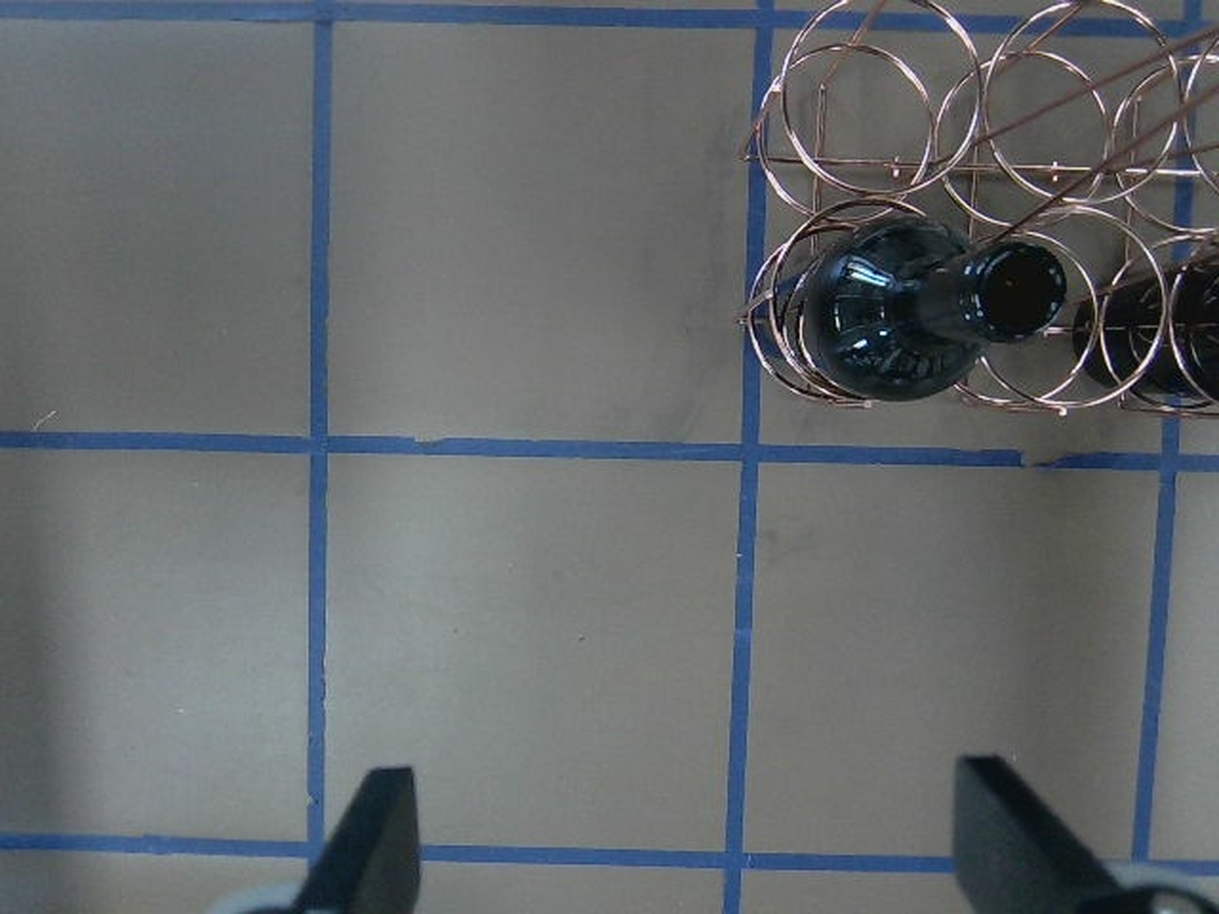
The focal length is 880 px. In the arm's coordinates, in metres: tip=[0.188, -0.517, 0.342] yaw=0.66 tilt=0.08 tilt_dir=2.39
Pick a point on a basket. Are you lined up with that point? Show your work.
Basket: pixel (896, 94)
Spot straight below the gripper: (645, 551)
Offset right in the image ≈ 0.143 m
Offset up in the image ≈ 0.252 m
Image right, in the arm's axes = (cos(yaw), sin(yaw)) = (cos(0.66), sin(0.66)) = (0.790, 0.613)
Image up, in the arm's axes = (-sin(yaw), cos(yaw)) = (-0.613, 0.790)
Move = offset right × image right + offset up × image up = 0.143 × (0.790, 0.613) + 0.252 × (-0.613, 0.790) = (-0.042, 0.287) m
Target = tip + move = (0.188, -0.517) + (-0.042, 0.287) = (0.146, -0.230) m
Distance to move = √((-0.042)² + 0.287²) = 0.290 m
Lined up (within 0.02 m)? 0.290 ≥ 0.02, so no
